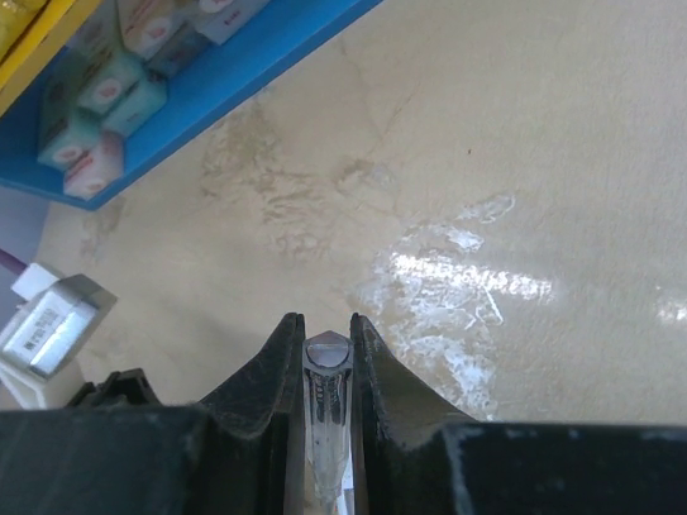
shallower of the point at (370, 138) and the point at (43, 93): the point at (370, 138)
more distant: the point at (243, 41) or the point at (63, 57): the point at (63, 57)
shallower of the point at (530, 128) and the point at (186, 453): the point at (186, 453)
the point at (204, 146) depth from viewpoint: 43.5 cm
